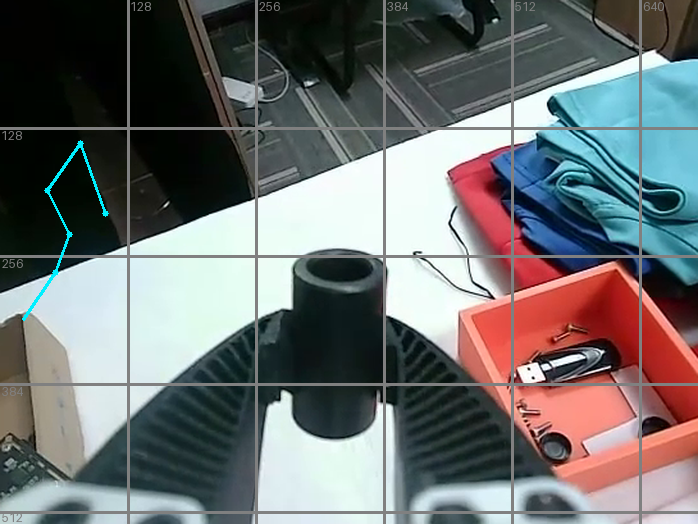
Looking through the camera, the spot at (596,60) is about 183.4 cm away.
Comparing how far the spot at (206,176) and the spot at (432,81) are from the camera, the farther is the spot at (432,81).
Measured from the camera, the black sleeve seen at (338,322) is 12.0 cm away.
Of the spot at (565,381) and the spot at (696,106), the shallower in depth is the spot at (565,381).
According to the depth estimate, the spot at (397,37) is 204.4 cm from the camera.
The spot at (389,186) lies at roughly 47.6 cm from the camera.
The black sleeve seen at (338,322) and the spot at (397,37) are 209.6 cm apart.
